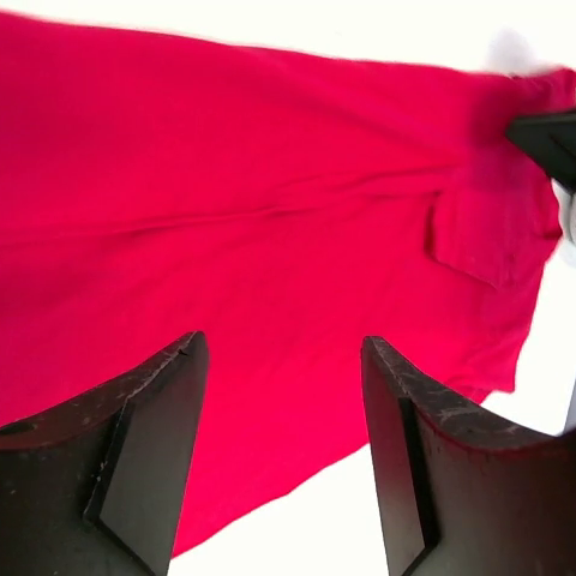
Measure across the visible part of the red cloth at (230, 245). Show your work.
Real size: about 33.5 cm
Opposite edges: (198, 541), (252, 48)
Size in the image = sqrt((252 - 198)^2 + (541 - 48)^2) = 496 px
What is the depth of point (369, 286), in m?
0.394
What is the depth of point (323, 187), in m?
0.335
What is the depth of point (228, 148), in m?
0.283
